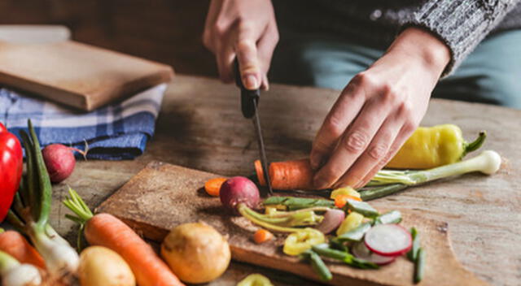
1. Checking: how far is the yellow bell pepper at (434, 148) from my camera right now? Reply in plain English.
Around 85.7 centimeters.
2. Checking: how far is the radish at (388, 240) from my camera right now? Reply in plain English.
Around 69.0 centimeters.
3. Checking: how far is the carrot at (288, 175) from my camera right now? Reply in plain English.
Around 81.0 centimeters.
